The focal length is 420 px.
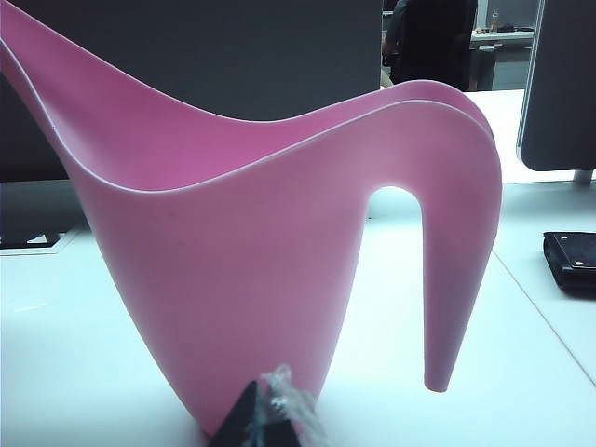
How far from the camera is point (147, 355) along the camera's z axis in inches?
13.74

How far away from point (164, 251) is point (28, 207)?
58.8cm

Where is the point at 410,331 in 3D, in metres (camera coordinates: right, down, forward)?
(0.091, 0.094, 0.362)

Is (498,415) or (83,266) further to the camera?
(83,266)

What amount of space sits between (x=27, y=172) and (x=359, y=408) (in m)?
0.575

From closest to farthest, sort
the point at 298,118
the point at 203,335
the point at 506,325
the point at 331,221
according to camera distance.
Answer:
the point at 331,221 < the point at 203,335 < the point at 298,118 < the point at 506,325

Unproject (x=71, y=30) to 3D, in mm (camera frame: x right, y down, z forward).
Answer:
(-291, -240, 532)

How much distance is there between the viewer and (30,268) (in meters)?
0.488

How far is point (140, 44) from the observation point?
21.28 inches

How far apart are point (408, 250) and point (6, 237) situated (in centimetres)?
52.1

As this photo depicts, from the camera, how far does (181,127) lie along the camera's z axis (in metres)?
0.266

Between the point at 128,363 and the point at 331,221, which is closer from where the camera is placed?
the point at 331,221

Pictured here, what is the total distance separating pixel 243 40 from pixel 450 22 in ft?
8.565

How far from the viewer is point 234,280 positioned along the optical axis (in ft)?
0.624

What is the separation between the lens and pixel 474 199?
0.176 m

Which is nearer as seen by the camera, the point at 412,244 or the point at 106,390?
the point at 106,390

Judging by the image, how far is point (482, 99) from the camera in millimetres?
1144

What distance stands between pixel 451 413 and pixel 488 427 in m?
0.023

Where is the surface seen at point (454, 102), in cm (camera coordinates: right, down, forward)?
(6.8, -5.3, 19.0)

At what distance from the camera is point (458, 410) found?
0.942 feet

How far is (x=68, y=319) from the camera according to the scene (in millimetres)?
395

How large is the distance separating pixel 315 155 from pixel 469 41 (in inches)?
121.23

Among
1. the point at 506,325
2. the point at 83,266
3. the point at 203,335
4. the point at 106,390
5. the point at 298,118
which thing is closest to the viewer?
the point at 203,335
